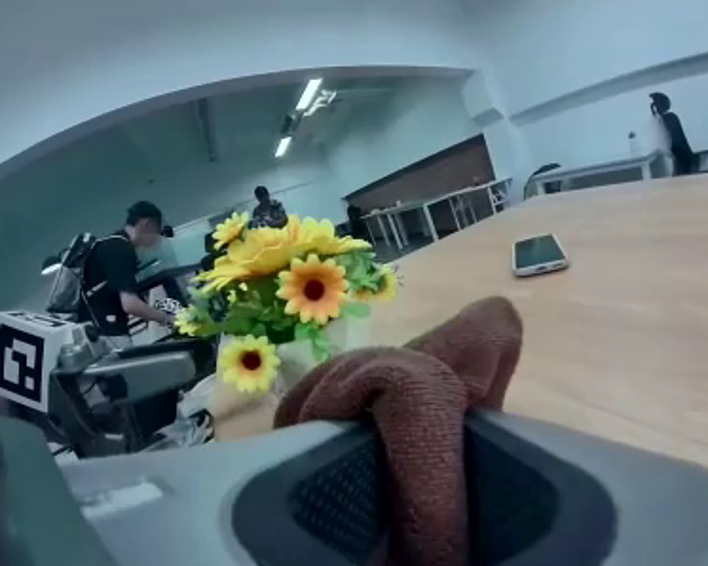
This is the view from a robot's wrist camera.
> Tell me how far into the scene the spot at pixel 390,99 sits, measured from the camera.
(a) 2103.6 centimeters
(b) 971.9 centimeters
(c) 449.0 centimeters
c
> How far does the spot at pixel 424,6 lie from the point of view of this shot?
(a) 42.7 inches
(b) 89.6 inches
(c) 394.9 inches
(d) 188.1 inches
b
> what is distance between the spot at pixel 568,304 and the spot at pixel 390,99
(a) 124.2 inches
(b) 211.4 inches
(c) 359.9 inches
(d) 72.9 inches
b
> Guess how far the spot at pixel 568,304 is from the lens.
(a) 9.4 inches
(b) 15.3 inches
a
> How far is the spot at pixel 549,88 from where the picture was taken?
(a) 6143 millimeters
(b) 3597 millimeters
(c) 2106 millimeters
c
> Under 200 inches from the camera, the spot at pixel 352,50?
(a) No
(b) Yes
b
